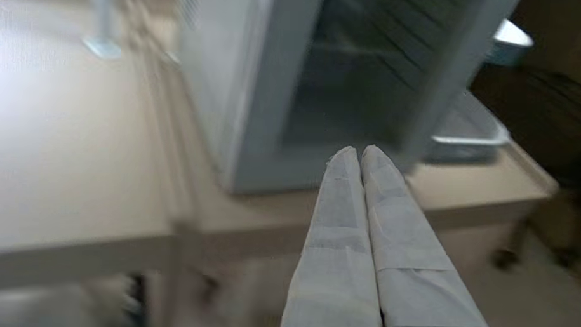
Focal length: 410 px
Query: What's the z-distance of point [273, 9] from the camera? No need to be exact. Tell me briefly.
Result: Roughly 46 centimetres from the viewpoint.
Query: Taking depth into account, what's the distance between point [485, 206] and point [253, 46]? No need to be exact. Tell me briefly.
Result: About 60 centimetres, straight-line.
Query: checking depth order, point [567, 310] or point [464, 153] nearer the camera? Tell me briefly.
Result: Point [464, 153] sits closer.
